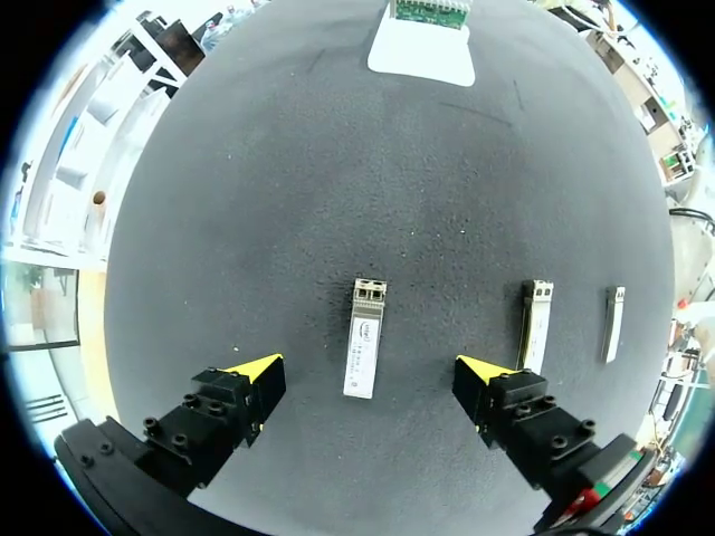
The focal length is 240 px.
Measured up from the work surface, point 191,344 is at 0.0 inches.
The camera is 4.4 inches above the work surface.
